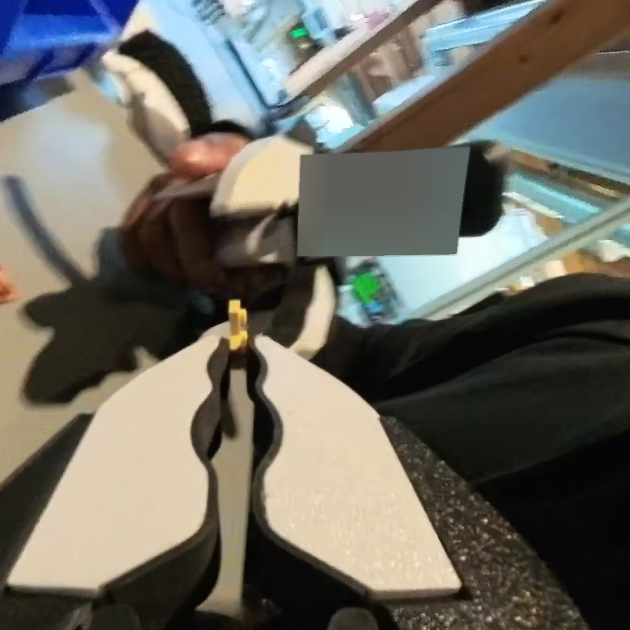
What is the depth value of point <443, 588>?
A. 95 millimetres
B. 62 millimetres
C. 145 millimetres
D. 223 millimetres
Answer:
B
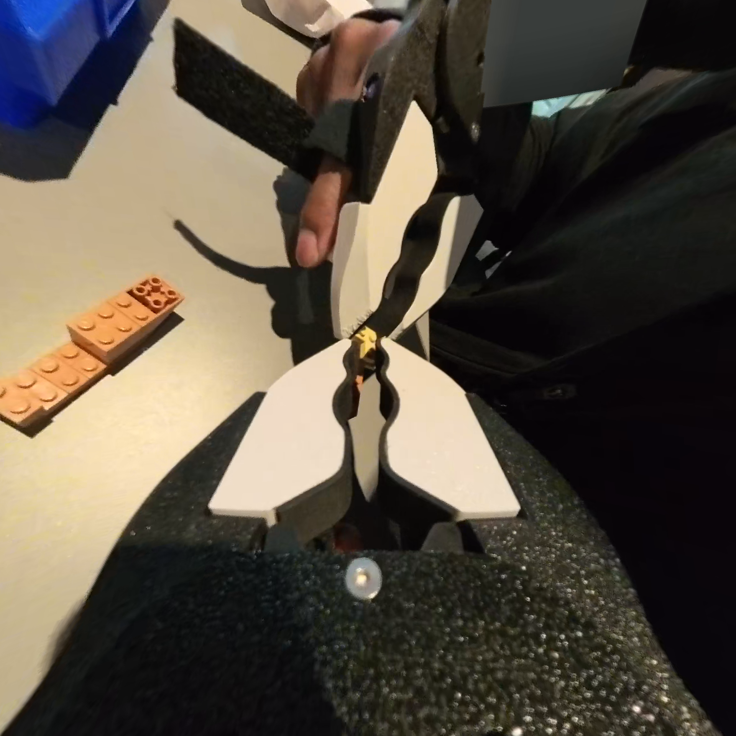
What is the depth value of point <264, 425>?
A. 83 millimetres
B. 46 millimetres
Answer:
A
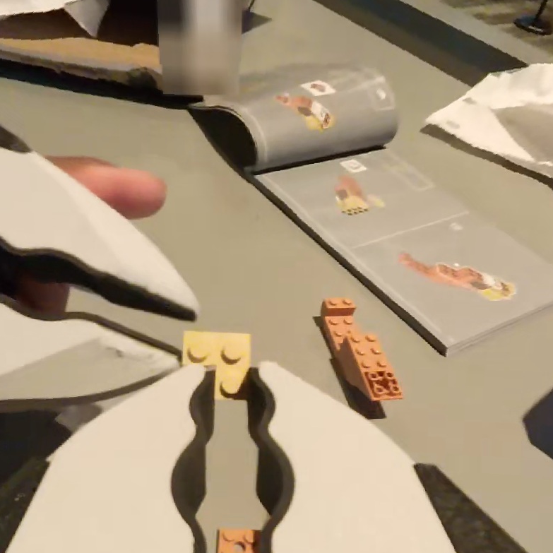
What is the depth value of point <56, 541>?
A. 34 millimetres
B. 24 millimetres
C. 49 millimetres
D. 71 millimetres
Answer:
D
